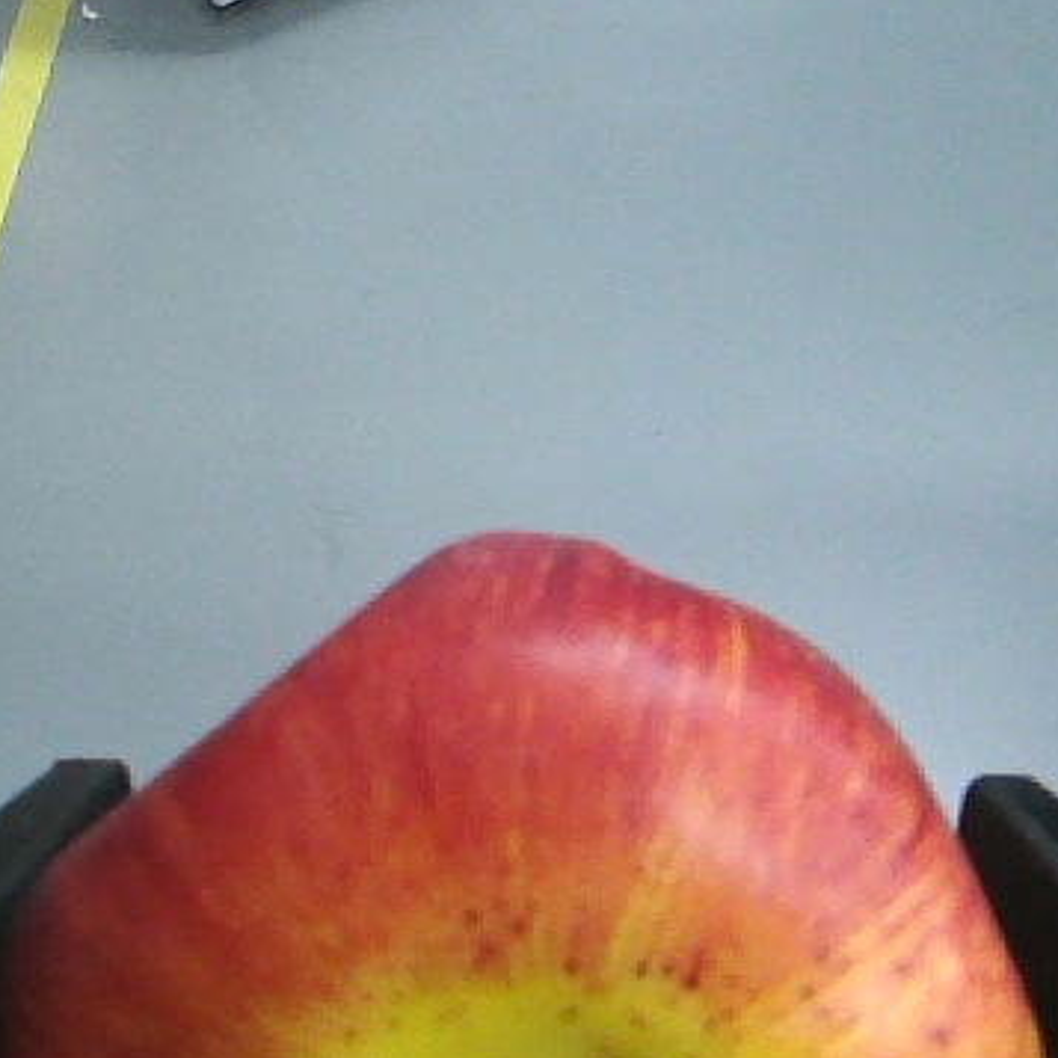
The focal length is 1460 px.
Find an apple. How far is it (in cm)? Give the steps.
Location: (561, 932)
Endpoints: (28, 899), (985, 899)
Size in pixels = 985 - 28 = 957 px
True size ~ 6.5 cm
Depth = focal length * true size / size in pixels = 1460 * 6.5 / 957 = 9.9 cm
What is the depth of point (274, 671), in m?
1.206
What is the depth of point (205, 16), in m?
1.612
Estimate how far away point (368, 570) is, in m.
1.253
